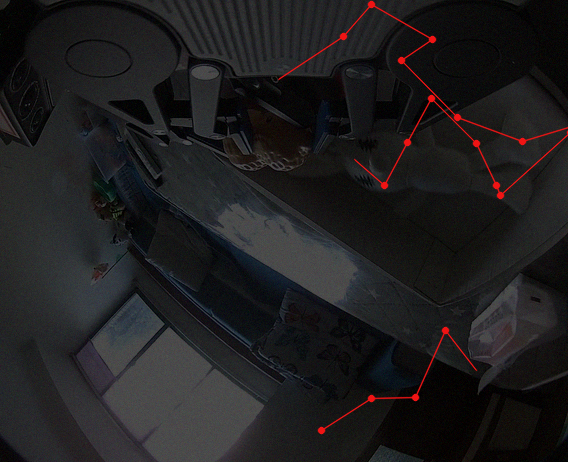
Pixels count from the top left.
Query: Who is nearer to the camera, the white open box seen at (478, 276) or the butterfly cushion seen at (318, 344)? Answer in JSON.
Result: {"result": "white open box"}
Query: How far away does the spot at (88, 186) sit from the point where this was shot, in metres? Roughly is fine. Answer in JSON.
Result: {"result_m": 1.9}
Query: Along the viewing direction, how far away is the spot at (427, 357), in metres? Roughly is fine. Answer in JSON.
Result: {"result_m": 0.9}
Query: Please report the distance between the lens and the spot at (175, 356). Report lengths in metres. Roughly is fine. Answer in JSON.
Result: {"result_m": 2.3}
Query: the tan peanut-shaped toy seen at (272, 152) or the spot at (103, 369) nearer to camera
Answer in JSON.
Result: {"result": "tan peanut-shaped toy seen at (272, 152)"}
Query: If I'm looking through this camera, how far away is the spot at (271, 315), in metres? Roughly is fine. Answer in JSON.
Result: {"result_m": 1.7}
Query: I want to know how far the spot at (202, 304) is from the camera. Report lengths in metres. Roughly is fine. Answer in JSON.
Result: {"result_m": 1.9}
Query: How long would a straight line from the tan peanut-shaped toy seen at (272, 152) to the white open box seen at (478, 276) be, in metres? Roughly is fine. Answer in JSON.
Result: {"result_m": 0.2}
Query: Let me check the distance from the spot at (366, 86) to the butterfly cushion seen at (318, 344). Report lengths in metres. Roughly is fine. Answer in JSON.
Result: {"result_m": 1.5}
